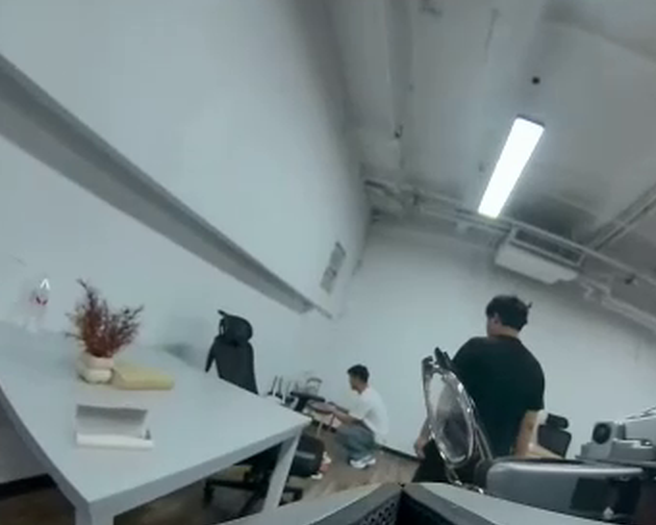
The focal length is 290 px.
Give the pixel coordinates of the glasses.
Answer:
(449,414)

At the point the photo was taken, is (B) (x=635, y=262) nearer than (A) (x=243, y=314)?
No

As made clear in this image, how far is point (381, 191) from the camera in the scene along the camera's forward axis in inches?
139.02

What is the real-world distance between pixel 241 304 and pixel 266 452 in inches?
47.69

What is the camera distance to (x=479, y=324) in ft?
10.703

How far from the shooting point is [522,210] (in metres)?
2.971

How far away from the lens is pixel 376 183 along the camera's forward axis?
3.511m

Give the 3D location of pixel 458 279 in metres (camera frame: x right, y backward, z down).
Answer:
(1.685, -3.561, 0.174)

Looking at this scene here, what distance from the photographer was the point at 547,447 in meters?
2.240

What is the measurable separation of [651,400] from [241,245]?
17.024ft

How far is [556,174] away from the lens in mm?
2301

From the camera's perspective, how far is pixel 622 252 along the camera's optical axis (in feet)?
8.535

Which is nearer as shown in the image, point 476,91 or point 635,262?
point 476,91

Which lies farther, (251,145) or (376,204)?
(376,204)

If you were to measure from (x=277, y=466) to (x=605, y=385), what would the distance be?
13.408 feet

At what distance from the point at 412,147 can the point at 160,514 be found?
11.449 ft

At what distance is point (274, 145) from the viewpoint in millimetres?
1941

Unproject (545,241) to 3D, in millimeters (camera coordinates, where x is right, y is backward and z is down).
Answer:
(2406, -2791, -369)
